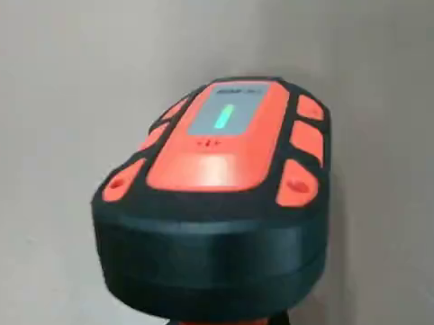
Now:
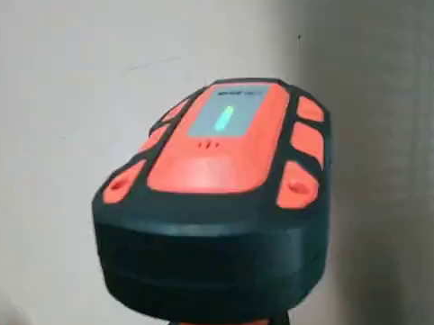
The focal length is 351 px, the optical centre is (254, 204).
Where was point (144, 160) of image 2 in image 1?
on the gripper
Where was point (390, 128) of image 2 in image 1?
out of view
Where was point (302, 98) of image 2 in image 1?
on the gripper
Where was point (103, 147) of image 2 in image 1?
hidden
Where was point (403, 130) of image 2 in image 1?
out of view
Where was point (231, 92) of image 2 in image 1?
moved
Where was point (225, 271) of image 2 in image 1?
on the gripper
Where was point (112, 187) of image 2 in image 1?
on the gripper
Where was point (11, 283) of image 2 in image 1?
out of view
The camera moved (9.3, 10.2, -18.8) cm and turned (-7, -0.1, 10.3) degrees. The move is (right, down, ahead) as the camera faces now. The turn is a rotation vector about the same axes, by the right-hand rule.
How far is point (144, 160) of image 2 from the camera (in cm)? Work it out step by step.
In image 1: it moves with the camera, so can't triangulate
Estimated depth ≈ 9.3 cm
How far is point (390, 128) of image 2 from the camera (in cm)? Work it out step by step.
In image 1: out of view, so can't triangulate
Estimated depth ≈ 40.8 cm
